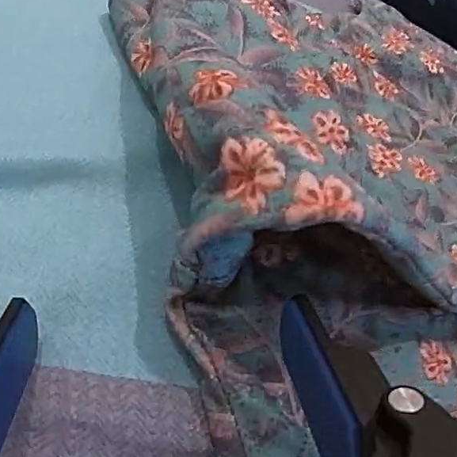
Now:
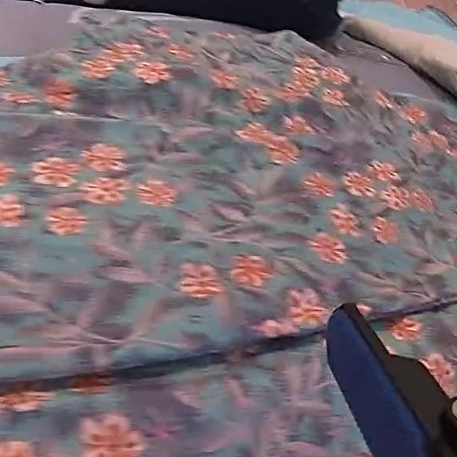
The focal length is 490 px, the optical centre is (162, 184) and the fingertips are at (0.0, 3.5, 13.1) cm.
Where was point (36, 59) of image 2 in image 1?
[341, 18]
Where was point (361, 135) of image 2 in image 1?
out of view
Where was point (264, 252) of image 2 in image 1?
out of view
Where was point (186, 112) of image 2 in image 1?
[454, 106]
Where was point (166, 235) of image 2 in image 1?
[435, 215]
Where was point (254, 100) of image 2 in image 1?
out of view
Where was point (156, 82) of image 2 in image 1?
[436, 73]
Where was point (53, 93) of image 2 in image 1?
[360, 53]
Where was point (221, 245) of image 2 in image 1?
out of view
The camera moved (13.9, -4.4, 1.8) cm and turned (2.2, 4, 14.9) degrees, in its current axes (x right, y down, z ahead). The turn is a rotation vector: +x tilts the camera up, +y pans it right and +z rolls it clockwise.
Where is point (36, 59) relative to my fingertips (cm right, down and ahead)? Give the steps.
In image 1: (341, 18)
Lens distortion: too large to triangulate
Depth ≈ 28.2 cm
Right of the camera ≈ -7.6 cm
Down from the camera ≈ -7.5 cm
From the fingertips = (right, down, depth) - fingertips = (-7.6, -7.5, 28.2) - (0.0, 3.5, 13.1) = (-7.6, -11.0, 15.1) cm
Between the fingers? no
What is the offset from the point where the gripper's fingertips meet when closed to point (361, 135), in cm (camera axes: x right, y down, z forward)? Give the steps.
In image 1: out of view, so can't triangulate
Depth ≈ 30.2 cm
Right of the camera ≈ 13.1 cm
Down from the camera ≈ -3.2 cm
From the fingertips = (right, down, depth) - fingertips = (13.1, -3.2, 30.2) - (0.0, 3.5, 13.1) = (13.1, -6.7, 17.1) cm
Between the fingers? no
